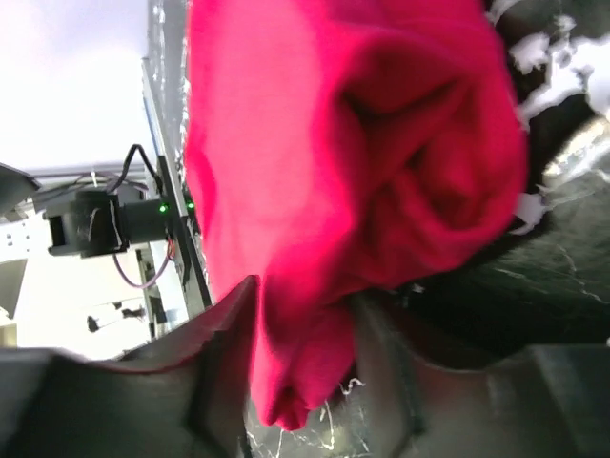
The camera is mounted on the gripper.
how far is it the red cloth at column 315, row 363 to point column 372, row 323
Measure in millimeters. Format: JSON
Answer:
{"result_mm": 55}
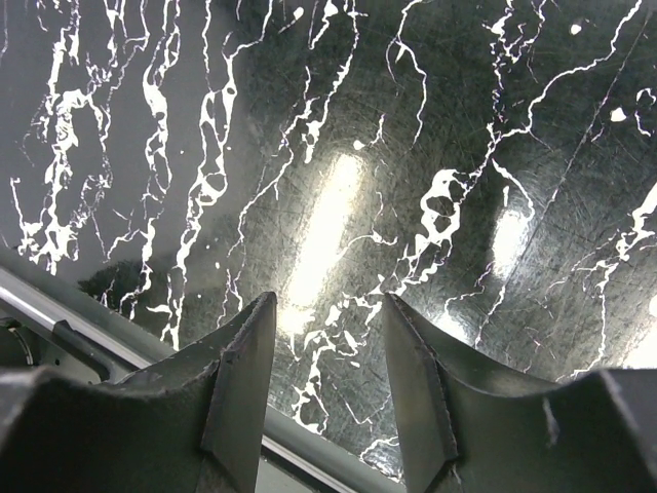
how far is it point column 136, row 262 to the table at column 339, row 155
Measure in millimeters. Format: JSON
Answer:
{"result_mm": 186}
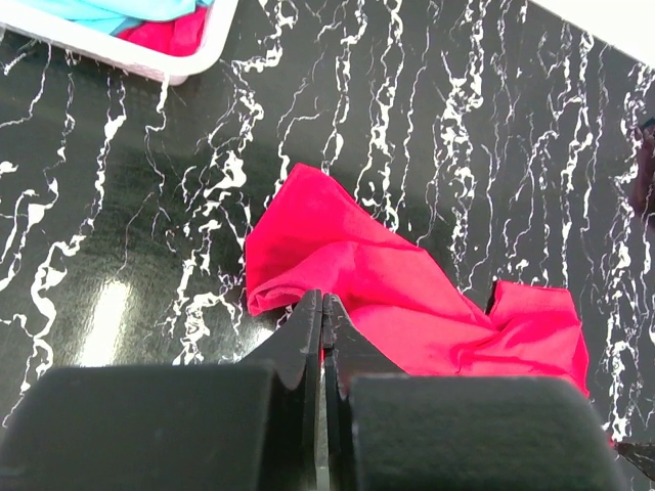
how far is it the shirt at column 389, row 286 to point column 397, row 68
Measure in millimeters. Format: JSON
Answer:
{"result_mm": 289}
